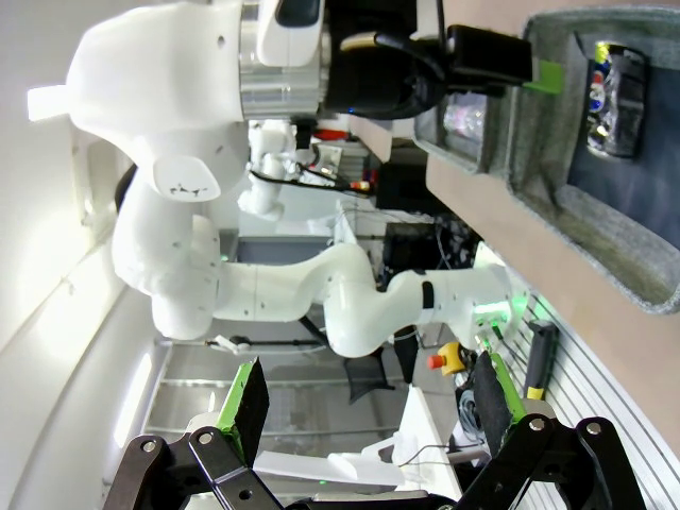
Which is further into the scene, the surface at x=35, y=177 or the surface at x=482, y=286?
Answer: The surface at x=35, y=177.
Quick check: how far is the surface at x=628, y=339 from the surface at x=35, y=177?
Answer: The distance is about 248.6cm.
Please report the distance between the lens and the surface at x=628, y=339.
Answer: I'd say 31.3cm.
